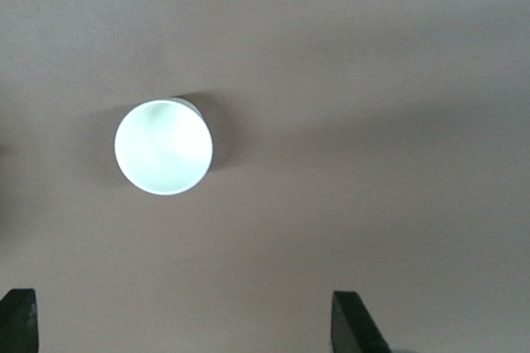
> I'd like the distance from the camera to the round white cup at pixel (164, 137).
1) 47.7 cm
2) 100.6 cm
1
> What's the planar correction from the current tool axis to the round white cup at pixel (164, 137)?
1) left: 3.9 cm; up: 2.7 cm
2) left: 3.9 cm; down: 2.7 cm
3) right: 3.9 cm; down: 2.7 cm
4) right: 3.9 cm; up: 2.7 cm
1
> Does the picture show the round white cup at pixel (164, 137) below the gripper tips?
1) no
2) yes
1
